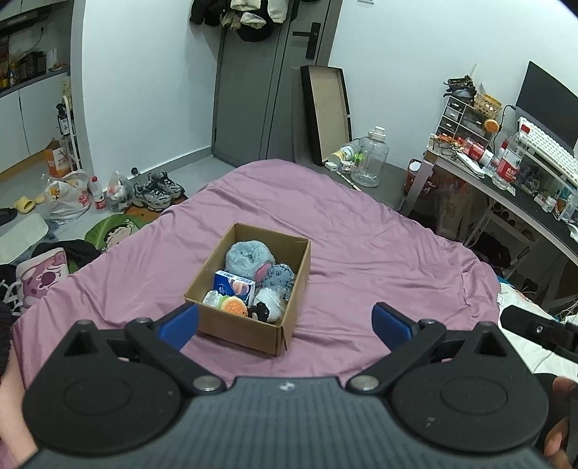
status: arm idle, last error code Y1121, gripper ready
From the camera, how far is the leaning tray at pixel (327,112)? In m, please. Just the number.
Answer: 1.030
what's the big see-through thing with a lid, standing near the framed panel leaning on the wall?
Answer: It's a clear jar or jug.
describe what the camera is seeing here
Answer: A cluttered room with a large pink cloth spread out, an open cardboard box of soft-looking items on it, a desk on the right, and dark gripper parts in the foreground.
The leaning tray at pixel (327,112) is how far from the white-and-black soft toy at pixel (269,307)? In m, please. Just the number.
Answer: 0.915
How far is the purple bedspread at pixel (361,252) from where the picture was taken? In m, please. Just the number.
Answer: 0.619
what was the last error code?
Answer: The last error code was Y1121.
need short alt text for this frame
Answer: Two dark gripper jaws in front of an open box of small items on a pink cloth in a cluttered room.
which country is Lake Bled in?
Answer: Slovenia
